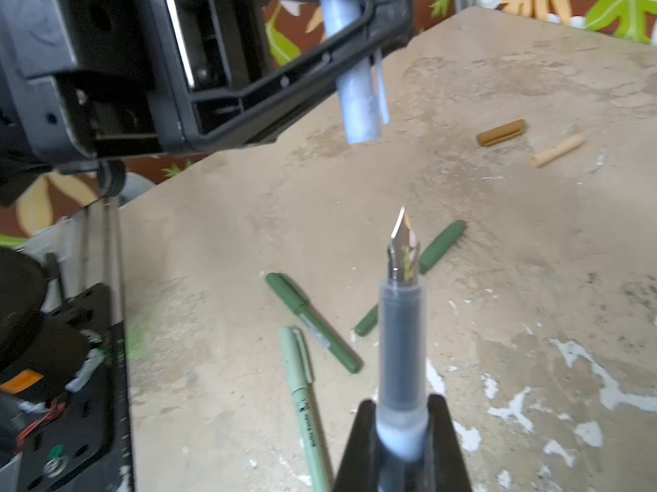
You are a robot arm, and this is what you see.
Input: If you stretched a string from pixel (630, 270) straight to pixel (614, 132), how long would it be? [inches] Round it. Write numbers in words.
Output: Seven inches
Input: Pixel (576, 208) is how far from pixel (110, 58)? [inches] Round it. Write numbers in words.
Output: Thirteen inches
Input: Does pixel (116, 440) appear closer to the camera than pixel (576, 208) in this picture? Write 1 for yes and 0 for no.
Output: 0
Input: Pixel (648, 99) from pixel (116, 440), distance? [inches] Round it. Write numbers in words.
Output: Twenty-four inches
Input: Pixel (630, 270) is how far from the camera? [inches] Round it. Write numbers in words.
Output: Nine inches
Input: Work out how far pixel (614, 132) is from the camera's viewpoint. [inches] Round it. Write numbers in words.
Output: Thirteen inches
